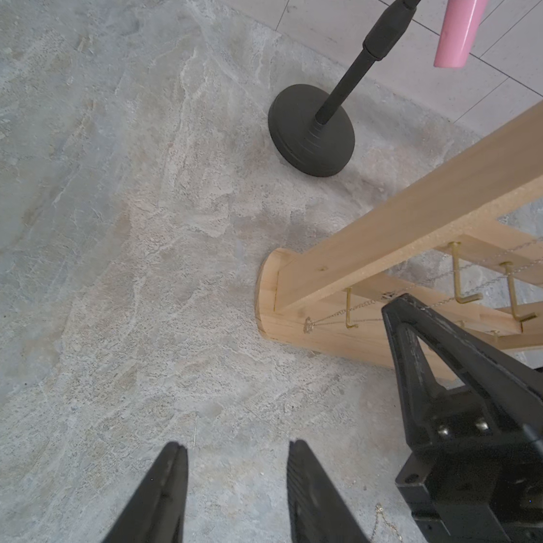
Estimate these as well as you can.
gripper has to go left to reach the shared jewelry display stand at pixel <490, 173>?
no
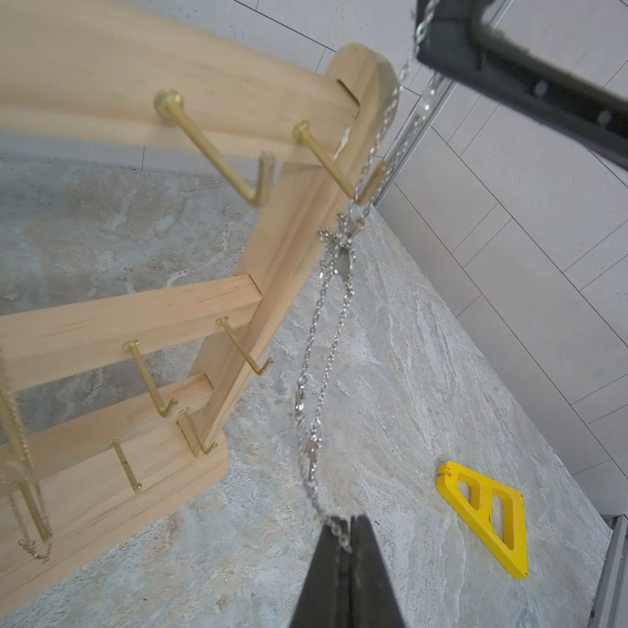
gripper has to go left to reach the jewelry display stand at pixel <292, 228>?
yes
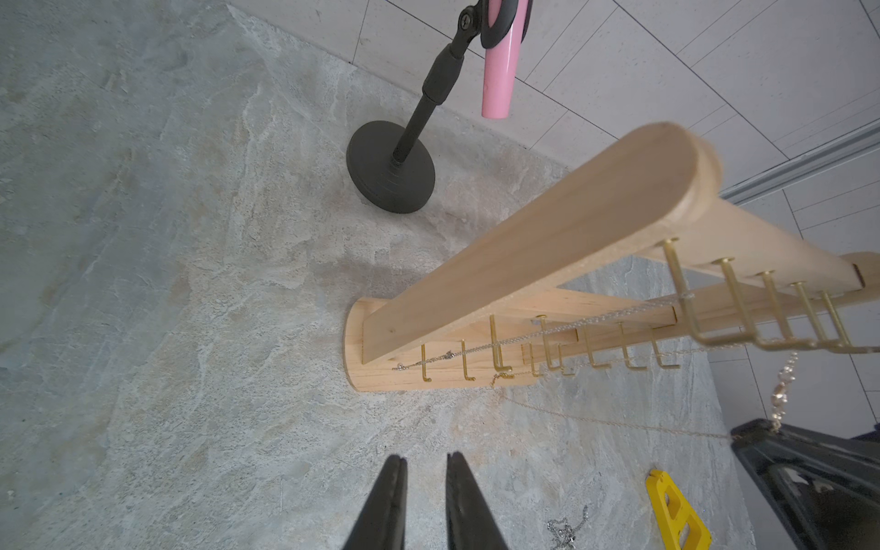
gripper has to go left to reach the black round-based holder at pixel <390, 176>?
yes
